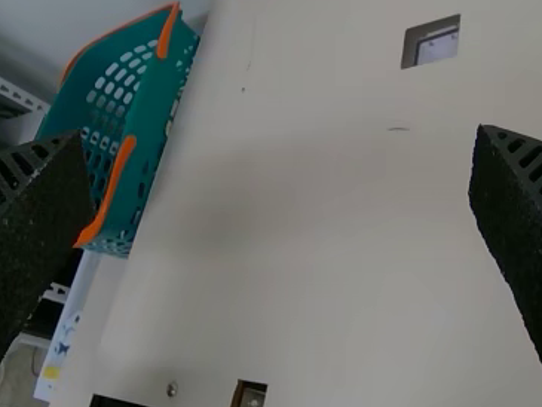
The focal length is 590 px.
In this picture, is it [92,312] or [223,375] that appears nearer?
[223,375]

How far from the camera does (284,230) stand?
0.593m

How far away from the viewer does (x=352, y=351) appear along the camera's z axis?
0.488 meters

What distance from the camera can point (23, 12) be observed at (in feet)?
3.929

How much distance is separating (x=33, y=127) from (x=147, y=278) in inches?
31.41

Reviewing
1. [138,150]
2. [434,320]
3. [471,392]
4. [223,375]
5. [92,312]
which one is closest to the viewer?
[471,392]

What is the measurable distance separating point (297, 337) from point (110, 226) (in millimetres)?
335

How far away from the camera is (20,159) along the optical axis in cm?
10.5

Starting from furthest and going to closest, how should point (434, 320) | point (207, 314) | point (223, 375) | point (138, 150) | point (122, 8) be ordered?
1. point (122, 8)
2. point (138, 150)
3. point (207, 314)
4. point (223, 375)
5. point (434, 320)

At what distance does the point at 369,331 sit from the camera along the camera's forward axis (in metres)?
0.484

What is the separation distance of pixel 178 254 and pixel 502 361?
0.396 m

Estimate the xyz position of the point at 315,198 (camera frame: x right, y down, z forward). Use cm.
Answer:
(4.5, -0.6, 58.1)

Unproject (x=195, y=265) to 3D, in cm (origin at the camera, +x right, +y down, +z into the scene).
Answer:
(-8.3, 6.7, 66.6)

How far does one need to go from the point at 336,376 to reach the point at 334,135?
0.775 ft

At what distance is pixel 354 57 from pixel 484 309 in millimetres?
315

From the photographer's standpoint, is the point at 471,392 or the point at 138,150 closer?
the point at 471,392

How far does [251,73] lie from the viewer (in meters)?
0.737

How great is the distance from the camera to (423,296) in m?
0.462

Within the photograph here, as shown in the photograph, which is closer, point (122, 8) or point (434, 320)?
point (434, 320)

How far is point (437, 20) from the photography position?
1.841 feet

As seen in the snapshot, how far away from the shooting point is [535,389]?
38.3 centimetres

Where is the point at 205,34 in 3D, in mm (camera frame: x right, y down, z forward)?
(-96, -249, 852)

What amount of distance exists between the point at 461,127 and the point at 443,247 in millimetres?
110
